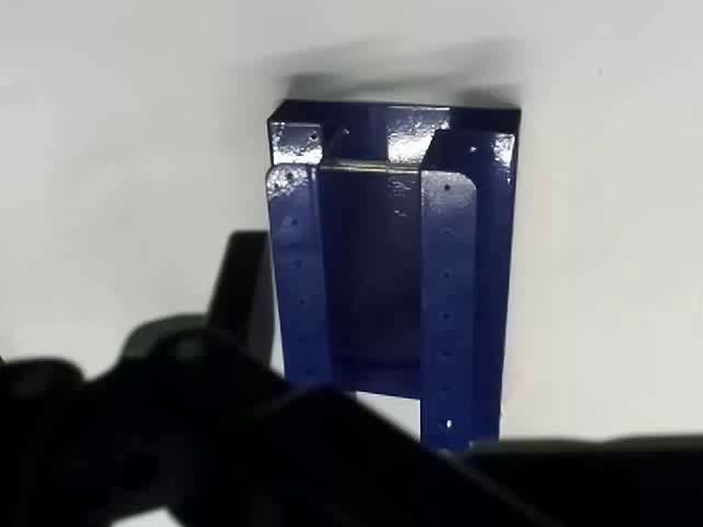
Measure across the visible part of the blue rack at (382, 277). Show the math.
True size ≈ 16.1 cm
Edge pixels: (383, 395), (394, 101)
Apparent size = sqrt((394 - 383)^2 + (395 - 101)^2) = 294 px
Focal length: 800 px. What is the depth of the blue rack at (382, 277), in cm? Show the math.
Depth = focal length * true size / apparent size = 800 * 16.1 / 294 = 43.8 cm
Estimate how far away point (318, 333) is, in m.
0.414
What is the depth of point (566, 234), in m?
0.432
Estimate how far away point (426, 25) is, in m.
0.399
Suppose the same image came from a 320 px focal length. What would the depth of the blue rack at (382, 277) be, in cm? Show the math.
Depth = focal length * true size / apparent size = 320 * 16.1 / 294 = 17.5 cm
